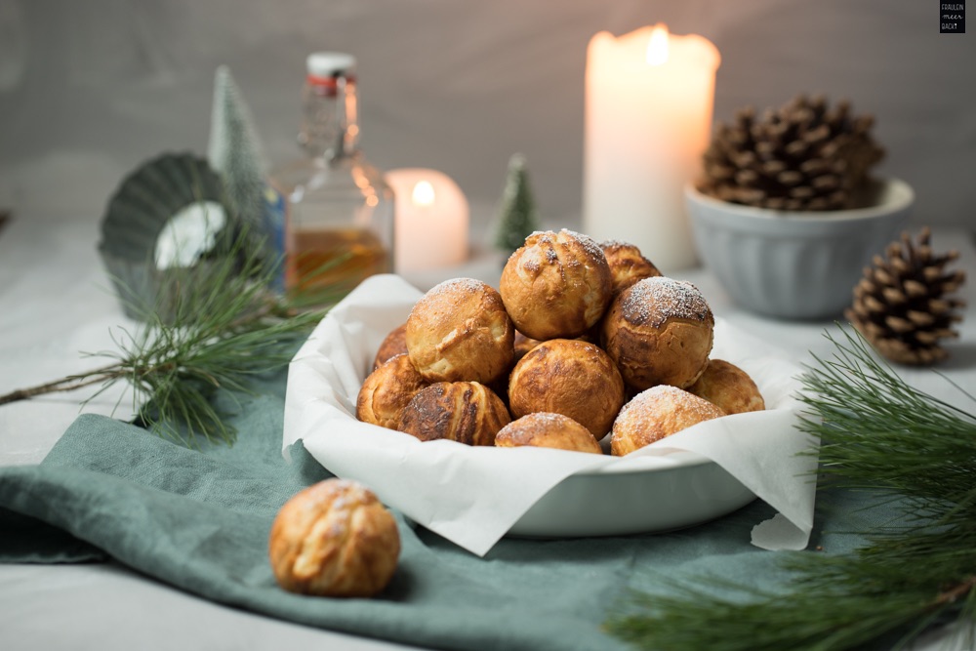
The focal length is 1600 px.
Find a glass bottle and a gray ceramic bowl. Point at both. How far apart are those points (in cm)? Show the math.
Glass bottle: at (334, 188), depth ~ 97.2 cm
Gray ceramic bowl: at (794, 249), depth ~ 92.7 cm
Difference across the image ~ 27.5 cm
Depth difference = 97.2 - 92.7 = 4.5 cm
Straight-line distance = sqrt(difference across the image**2 + depth difference**2) = sqrt(27.5**2 + 4.5**2) = 27.9 cm
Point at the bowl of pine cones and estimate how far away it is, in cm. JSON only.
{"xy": [794, 207], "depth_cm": 93.0}
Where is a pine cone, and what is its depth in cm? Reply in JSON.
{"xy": [792, 157], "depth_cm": 94.0}
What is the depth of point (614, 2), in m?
1.12
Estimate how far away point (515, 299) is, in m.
0.71
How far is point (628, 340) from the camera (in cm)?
70.2
